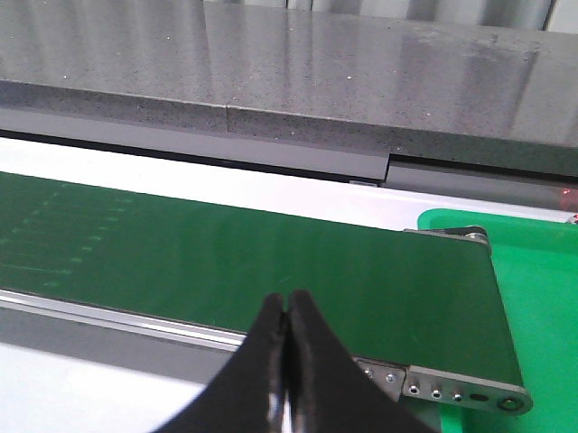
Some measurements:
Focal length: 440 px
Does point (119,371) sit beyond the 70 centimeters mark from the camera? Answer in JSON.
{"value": false}
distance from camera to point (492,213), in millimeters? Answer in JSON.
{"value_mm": 522}
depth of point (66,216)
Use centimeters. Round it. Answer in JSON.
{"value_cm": 42}
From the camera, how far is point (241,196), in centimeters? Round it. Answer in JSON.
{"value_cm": 59}
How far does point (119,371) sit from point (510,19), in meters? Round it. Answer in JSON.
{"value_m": 1.13}
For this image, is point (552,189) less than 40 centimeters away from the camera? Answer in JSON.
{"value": false}
